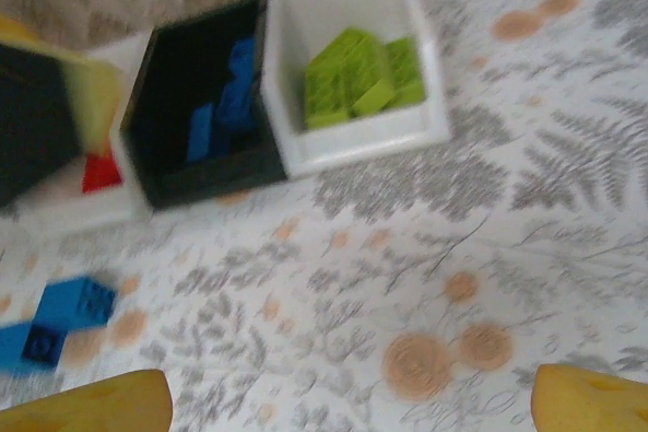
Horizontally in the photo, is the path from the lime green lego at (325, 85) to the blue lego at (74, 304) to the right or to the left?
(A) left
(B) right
(A) left
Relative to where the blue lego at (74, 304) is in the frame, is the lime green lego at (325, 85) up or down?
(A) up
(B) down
(A) up
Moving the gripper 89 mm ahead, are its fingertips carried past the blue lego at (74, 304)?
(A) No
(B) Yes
(A) No
